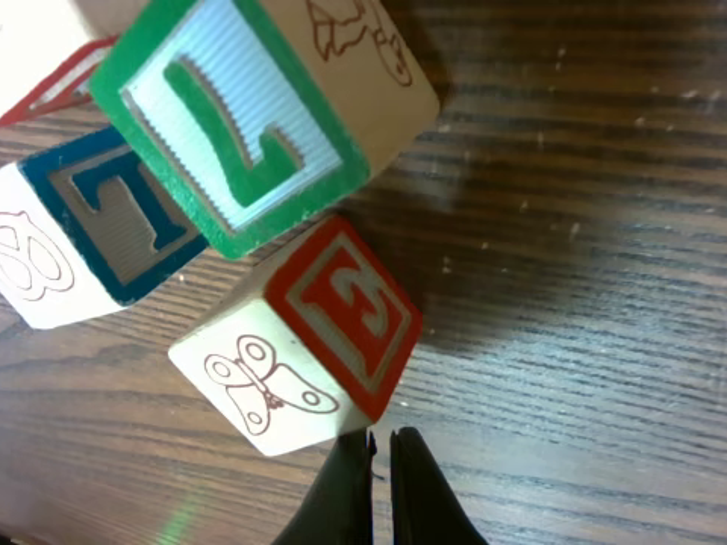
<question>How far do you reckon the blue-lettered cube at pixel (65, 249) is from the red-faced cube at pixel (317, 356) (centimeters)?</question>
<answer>Roughly 4.7 centimeters.</answer>
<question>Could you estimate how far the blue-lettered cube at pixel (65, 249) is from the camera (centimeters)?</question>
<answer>Roughly 8.6 centimeters.</answer>
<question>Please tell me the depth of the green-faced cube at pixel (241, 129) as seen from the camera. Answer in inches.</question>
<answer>Roughly 2.4 inches.</answer>
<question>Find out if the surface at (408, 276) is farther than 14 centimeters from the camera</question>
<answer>No.</answer>
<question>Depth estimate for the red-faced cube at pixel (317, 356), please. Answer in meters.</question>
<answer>Roughly 0.078 meters.</answer>
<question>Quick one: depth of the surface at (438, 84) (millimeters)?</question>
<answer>Roughly 78 millimeters.</answer>
